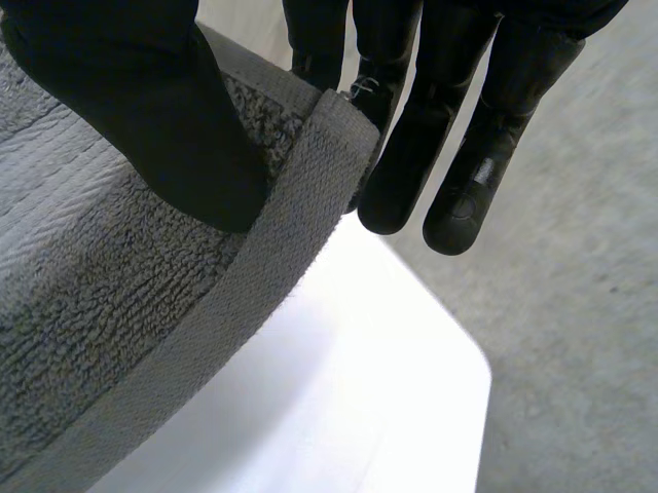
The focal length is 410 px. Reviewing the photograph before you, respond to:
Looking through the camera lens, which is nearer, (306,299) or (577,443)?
(306,299)

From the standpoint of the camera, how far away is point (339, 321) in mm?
499

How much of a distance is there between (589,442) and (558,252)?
0.318 meters

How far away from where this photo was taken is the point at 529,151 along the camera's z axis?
1.781ft

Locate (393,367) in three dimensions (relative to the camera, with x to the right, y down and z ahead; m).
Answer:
(0.085, 0.155, 0.504)

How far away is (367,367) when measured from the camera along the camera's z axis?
0.479 metres

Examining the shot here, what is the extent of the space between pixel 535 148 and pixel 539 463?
52.5 cm

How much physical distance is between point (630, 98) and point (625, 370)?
1.222 ft

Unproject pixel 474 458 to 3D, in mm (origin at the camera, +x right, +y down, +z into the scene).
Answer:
(181, 262, 488)

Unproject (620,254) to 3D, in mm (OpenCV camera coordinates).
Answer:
(391, 15, 531)

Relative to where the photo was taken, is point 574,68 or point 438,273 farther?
point 438,273

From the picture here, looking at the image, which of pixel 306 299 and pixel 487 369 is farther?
pixel 487 369

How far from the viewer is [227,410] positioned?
34.5 centimetres

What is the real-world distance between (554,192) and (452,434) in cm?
34.4

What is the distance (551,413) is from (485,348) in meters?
0.143

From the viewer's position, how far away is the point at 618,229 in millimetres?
523

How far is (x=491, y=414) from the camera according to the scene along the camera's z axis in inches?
27.12

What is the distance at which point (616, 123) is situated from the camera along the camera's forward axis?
0.491 metres

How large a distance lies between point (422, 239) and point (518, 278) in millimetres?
153

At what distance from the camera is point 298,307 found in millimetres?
472

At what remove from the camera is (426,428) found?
1.514 ft
